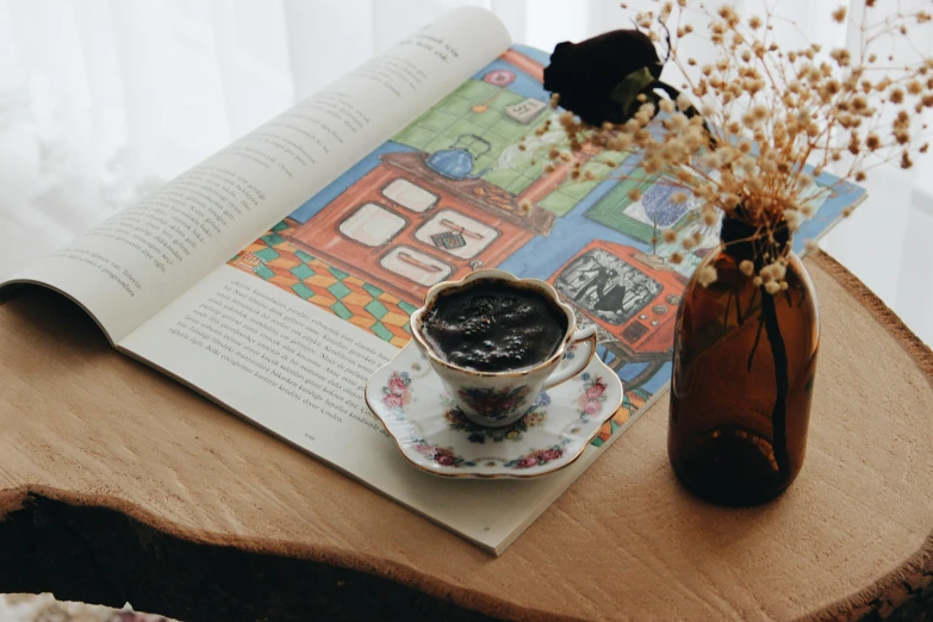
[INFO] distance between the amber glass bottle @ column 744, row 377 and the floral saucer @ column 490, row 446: 11.5 cm
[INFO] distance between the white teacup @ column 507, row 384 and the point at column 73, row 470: 19.7 cm
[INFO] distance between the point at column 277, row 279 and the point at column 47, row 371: 11.9 cm
